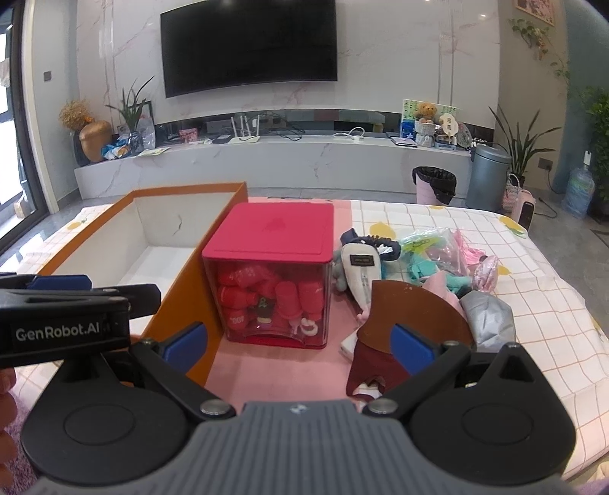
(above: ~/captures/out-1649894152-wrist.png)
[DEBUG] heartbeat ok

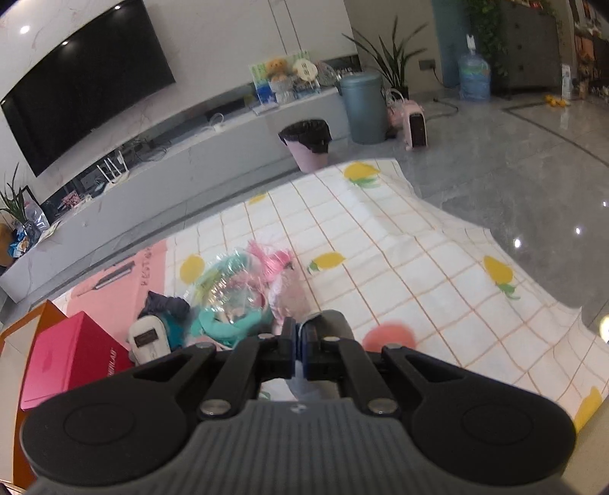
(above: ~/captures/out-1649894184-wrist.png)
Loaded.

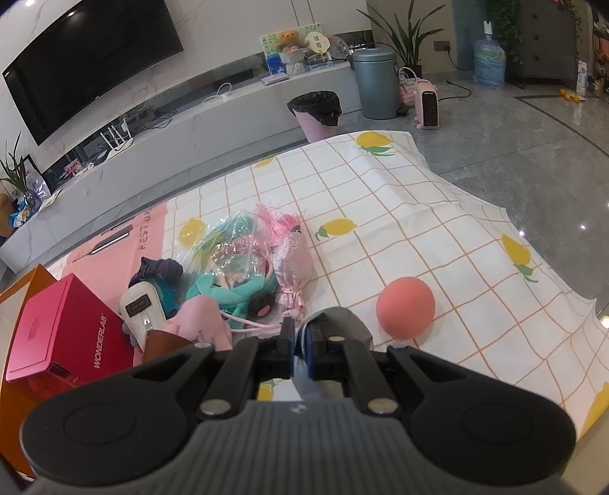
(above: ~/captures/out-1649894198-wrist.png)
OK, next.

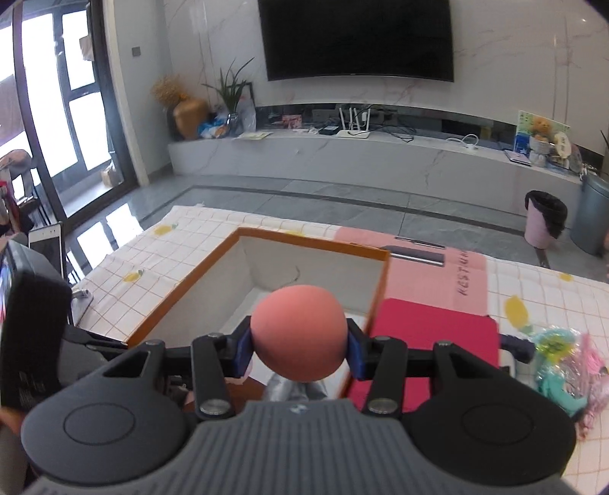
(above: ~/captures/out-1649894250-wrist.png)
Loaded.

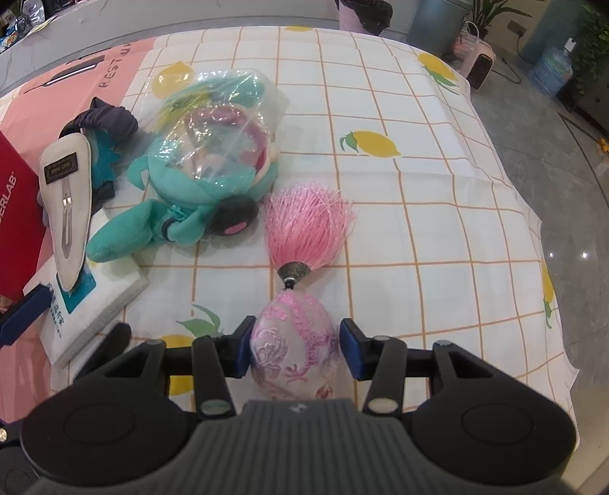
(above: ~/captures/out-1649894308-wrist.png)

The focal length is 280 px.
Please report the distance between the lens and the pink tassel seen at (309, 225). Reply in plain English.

The pink tassel seen at (309, 225) sits 172 mm from the camera.

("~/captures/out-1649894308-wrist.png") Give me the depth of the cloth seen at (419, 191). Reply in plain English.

The camera sees the cloth seen at (419, 191) at a depth of 203 mm.

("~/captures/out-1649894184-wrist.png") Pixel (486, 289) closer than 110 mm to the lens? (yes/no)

no

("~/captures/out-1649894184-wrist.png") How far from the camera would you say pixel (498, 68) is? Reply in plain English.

The depth of pixel (498, 68) is 1536 mm.

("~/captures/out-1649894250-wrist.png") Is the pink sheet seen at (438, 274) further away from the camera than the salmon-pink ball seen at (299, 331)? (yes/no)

yes

